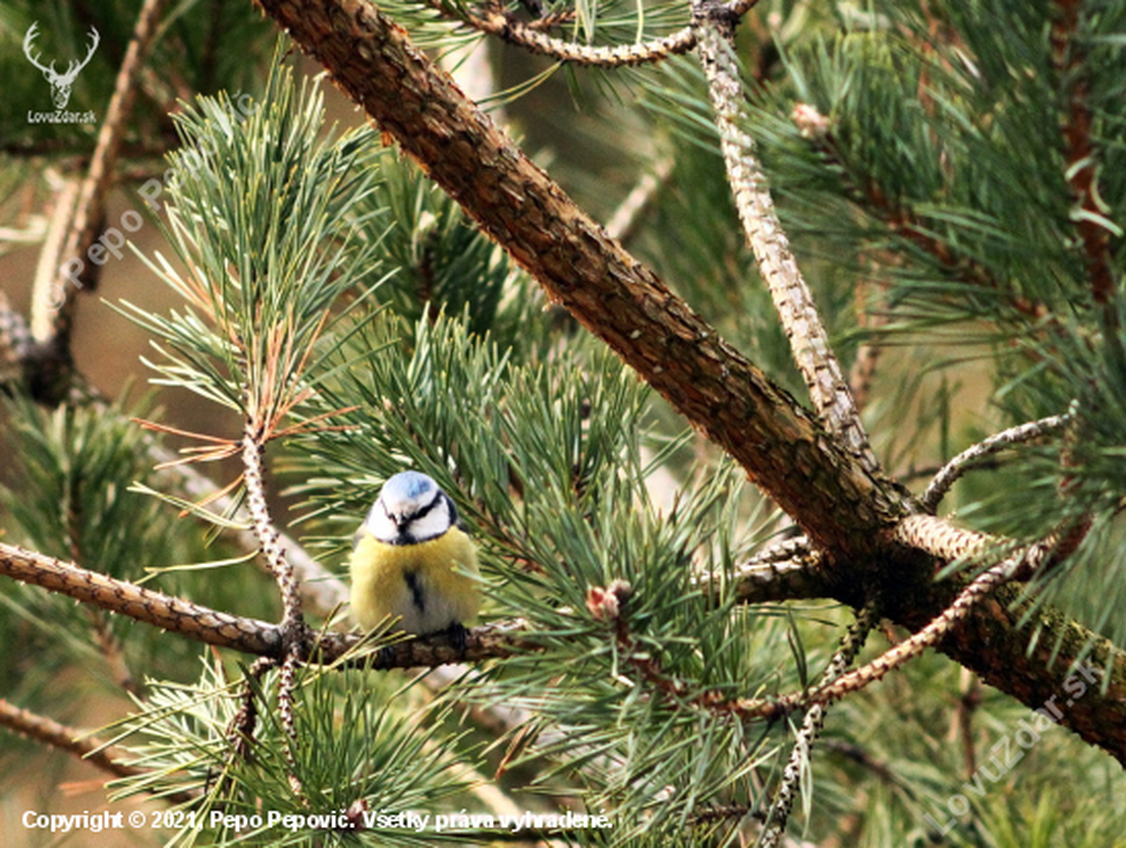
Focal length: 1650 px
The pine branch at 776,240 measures 1.6 cm across.
